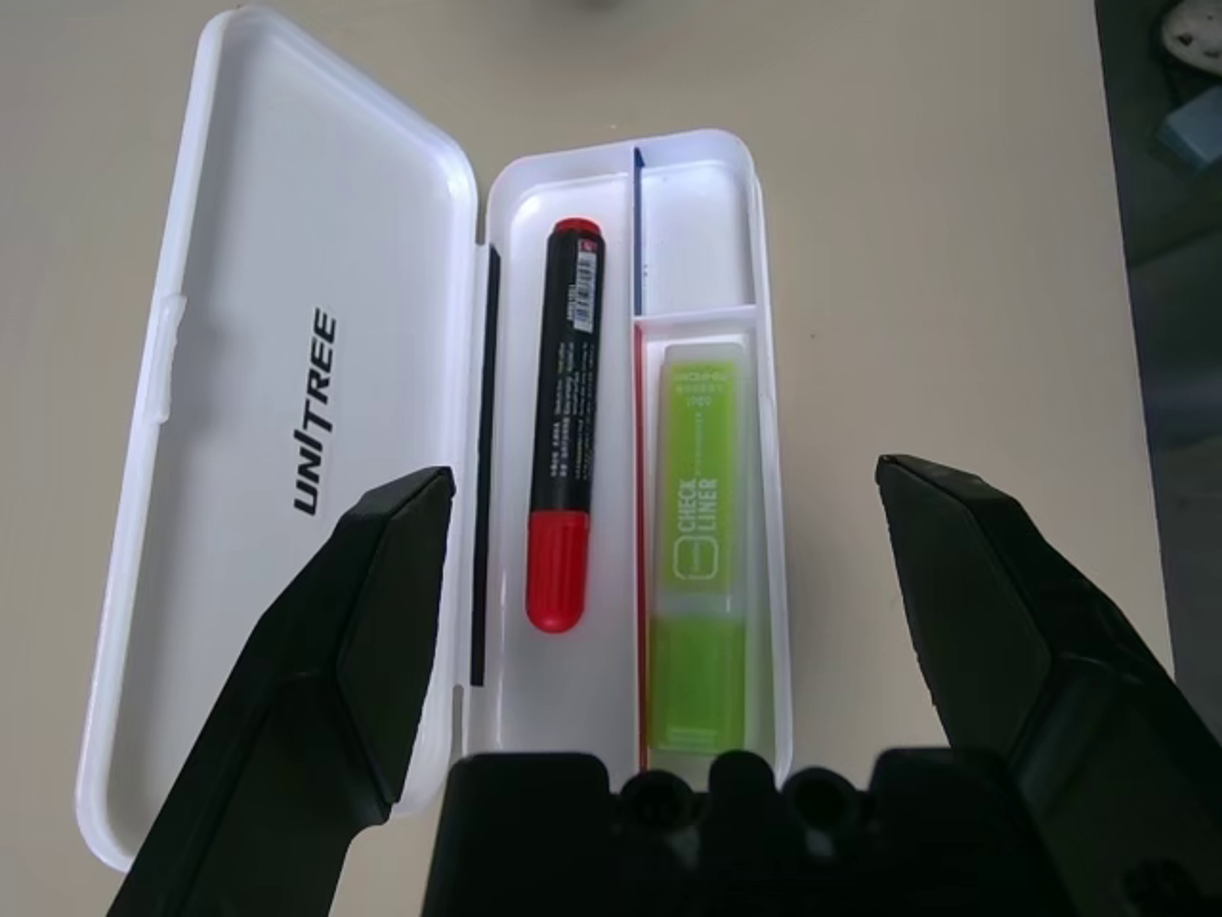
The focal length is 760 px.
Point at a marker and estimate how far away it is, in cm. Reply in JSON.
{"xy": [564, 421], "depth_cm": 21.8}
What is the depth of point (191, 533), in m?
0.162
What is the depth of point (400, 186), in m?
0.223
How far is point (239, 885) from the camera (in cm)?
6.6
